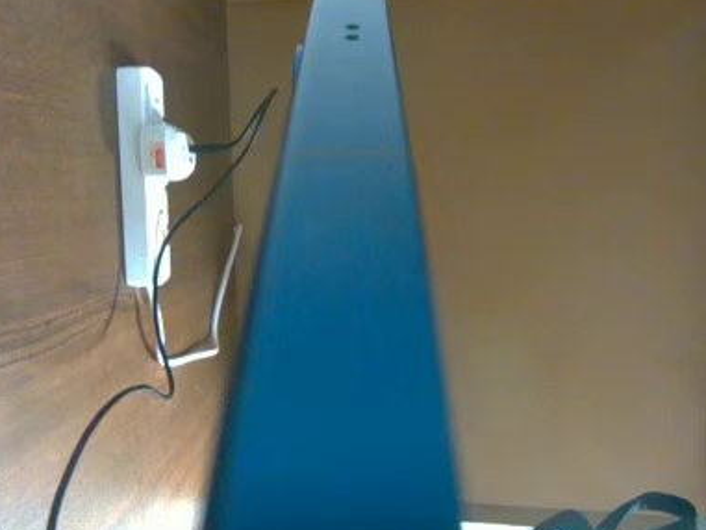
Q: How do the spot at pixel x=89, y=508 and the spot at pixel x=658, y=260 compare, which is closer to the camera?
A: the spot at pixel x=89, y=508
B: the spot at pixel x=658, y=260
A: A
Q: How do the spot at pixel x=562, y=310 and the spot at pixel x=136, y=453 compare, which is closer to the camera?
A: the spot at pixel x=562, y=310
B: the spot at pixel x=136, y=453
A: B
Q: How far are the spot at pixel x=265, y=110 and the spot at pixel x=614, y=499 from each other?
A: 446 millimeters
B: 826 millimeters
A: B
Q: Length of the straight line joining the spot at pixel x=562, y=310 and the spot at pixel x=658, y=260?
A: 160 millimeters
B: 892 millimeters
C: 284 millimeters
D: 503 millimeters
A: A
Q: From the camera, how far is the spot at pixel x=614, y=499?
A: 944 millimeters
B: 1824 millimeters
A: A
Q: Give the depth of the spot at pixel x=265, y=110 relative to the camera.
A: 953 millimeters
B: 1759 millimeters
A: A
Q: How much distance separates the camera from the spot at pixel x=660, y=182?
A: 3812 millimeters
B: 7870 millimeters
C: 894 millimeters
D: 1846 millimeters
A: C
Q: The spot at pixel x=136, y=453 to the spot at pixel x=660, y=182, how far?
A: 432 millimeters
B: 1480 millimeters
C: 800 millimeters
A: C
